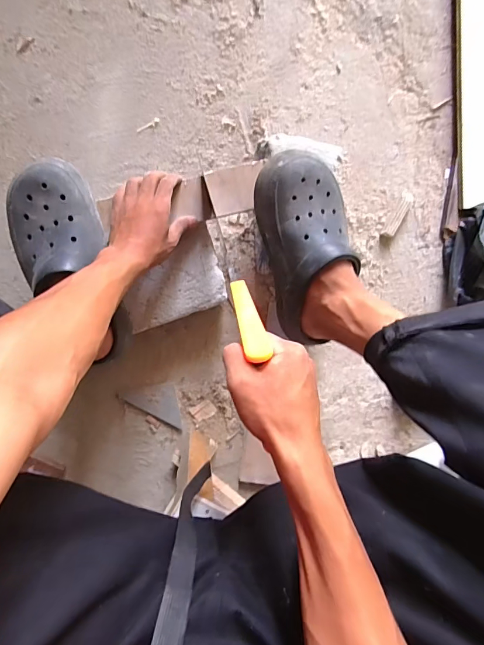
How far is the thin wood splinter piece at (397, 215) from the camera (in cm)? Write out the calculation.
Endpoints: (411, 193), (384, 238)
Physical size ≈ 8.8 cm
Apparent size = √((411 - 384)² + (238 - 193)²) = 52 px
Focal length ≈ 380 px
Distance = focal length · physical size / apparent size = 380 · 8.8 / 52 = 64.3 cm
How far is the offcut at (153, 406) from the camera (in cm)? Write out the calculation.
Endpoints: (119, 395), (182, 428)
Physical size ≈ 12.5 cm
Apparent size = √((182 - 119)² + (428 - 395)²) = 71 px
Distance = focal length · physical size / apparent size = 380 · 12.5 / 71 = 66.9 cm
